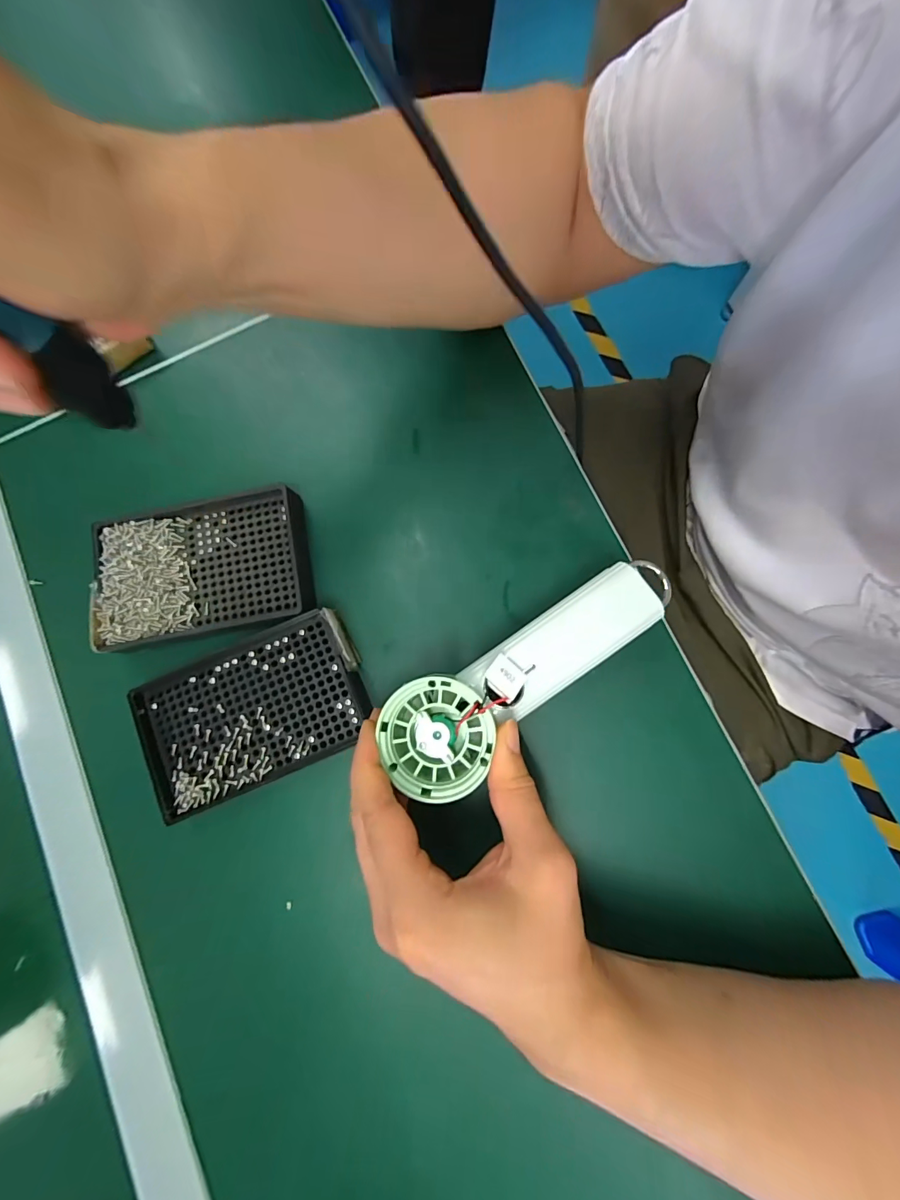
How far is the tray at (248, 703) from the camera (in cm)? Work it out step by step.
Edges: (144, 758), (359, 665)
Physical span ≈ 14.8 cm
Span in pixels = √((359 − 144)² + (758 − 665)²) = 234 px
Focal length ≈ 430 px
Distance from the camera = focal length × physical span ÷ span in pixels = 430 × 14.8 ÷ 234 = 27.2 cm
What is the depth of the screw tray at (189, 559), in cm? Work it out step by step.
Edges: (91, 593), (309, 550)
Physical span ≈ 14.9 cm
Span in pixels = √((309 − 91)² + (593 − 550)²) = 222 px
Distance from the camera = focal length × physical span ÷ span in pixels = 430 × 14.9 ÷ 222 = 28.9 cm
